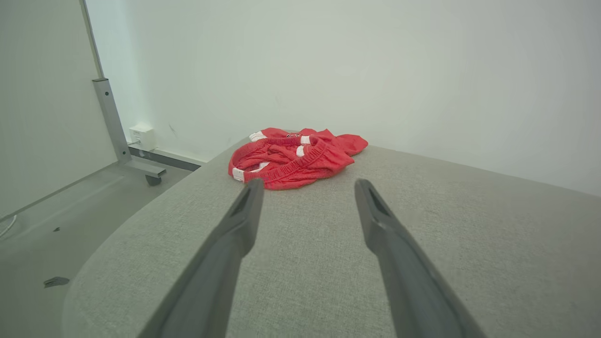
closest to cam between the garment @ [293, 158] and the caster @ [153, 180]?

The garment, by the look of it.

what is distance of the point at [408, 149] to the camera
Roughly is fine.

692 millimetres.

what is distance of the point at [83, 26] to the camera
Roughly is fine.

639 millimetres from the camera.

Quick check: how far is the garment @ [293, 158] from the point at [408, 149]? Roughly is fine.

About 474 millimetres.

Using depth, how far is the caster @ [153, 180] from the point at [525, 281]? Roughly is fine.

I'd say 1050 millimetres.

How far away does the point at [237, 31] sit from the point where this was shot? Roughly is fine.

I'd estimate 684 millimetres.

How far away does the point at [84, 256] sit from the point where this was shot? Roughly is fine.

Around 597 millimetres.

